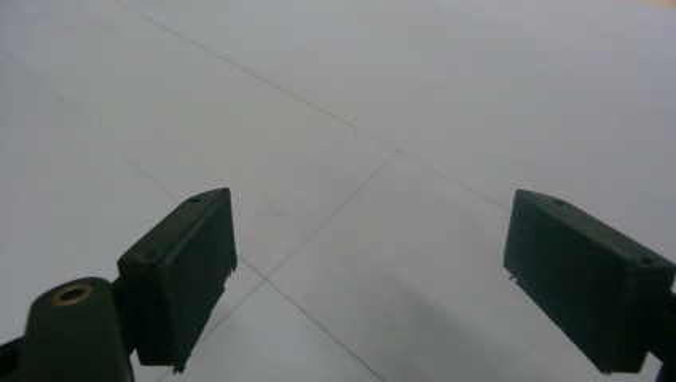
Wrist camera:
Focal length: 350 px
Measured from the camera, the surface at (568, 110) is 0.205 meters away.
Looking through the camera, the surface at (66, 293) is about 0.062 meters away.
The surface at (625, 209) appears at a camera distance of 0.158 meters.
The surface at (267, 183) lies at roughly 0.164 meters from the camera.
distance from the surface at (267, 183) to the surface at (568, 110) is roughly 0.181 meters
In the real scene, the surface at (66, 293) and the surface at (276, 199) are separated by 0.099 meters, point to point.
